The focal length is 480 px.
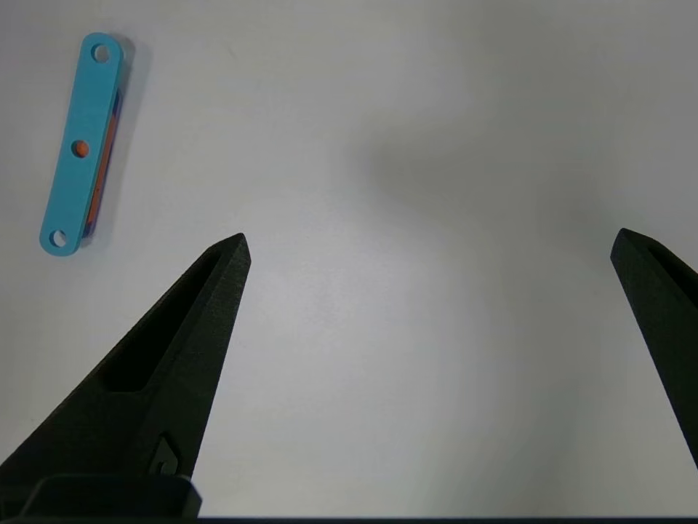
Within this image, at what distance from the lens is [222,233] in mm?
276

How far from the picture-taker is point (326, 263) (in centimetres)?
27.4

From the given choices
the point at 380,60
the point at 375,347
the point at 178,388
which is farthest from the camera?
the point at 375,347

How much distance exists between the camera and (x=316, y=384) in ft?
0.932

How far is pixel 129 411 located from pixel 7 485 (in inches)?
0.64

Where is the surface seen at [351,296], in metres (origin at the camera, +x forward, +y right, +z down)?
(0.275, 0.002, 0.020)

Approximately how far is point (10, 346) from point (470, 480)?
0.943 feet

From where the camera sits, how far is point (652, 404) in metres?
0.269

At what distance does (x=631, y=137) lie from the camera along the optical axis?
250 millimetres

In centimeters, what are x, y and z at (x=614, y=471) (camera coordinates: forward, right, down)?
(27.7, 16.5, 13.0)

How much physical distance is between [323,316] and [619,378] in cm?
18.1

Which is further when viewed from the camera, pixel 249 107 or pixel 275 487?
pixel 275 487

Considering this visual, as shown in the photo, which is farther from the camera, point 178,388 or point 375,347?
point 375,347

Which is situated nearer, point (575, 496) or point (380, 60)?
point (380, 60)

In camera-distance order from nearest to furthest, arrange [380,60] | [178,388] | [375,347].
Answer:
[178,388]
[380,60]
[375,347]

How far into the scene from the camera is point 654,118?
0.814 feet

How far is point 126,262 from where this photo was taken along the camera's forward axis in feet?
0.932

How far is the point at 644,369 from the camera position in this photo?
267mm

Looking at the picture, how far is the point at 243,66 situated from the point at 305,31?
0.126 ft

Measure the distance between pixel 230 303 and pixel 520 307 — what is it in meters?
0.198

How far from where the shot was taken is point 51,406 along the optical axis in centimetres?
30.2

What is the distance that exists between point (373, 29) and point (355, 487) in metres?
0.267

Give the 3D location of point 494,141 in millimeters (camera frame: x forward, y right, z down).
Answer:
(257, 81, -67)
